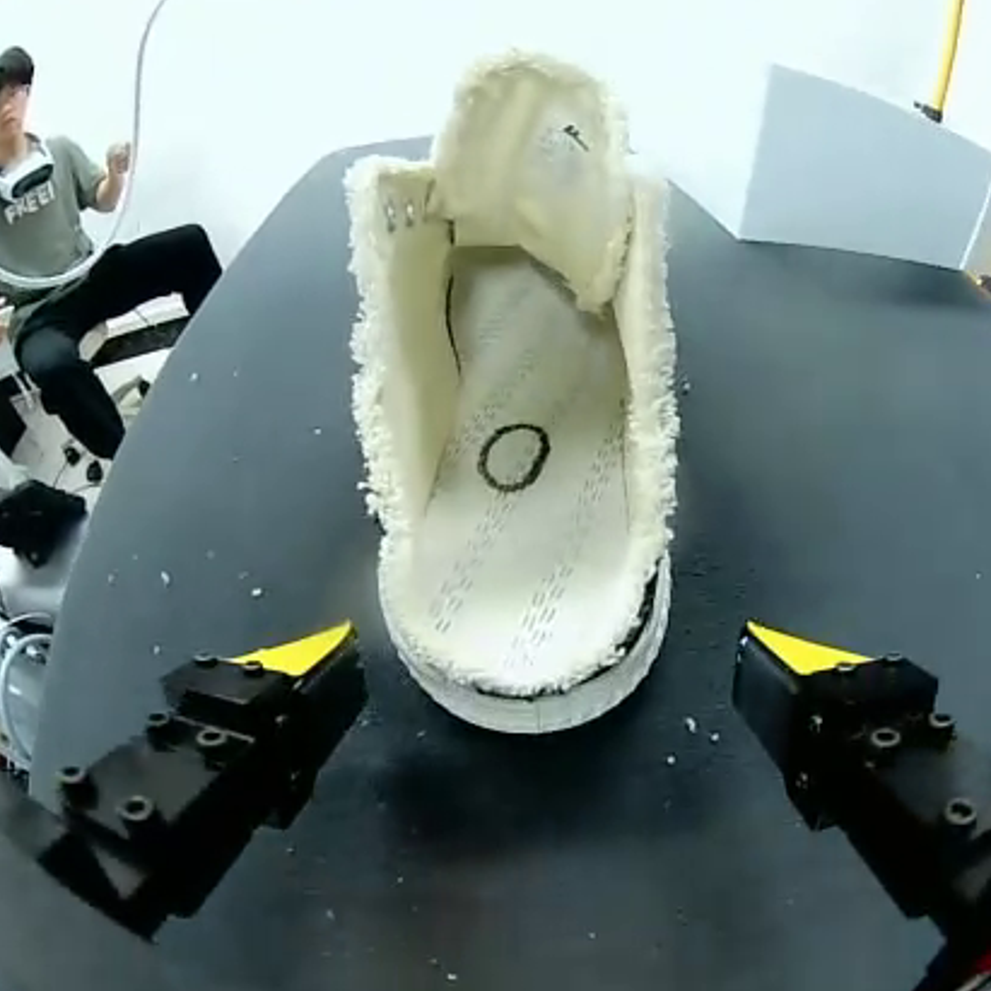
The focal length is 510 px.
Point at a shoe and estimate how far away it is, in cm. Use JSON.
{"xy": [507, 367], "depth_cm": 20.6}
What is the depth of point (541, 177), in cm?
16.8
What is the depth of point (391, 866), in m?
0.09
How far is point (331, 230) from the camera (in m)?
0.34
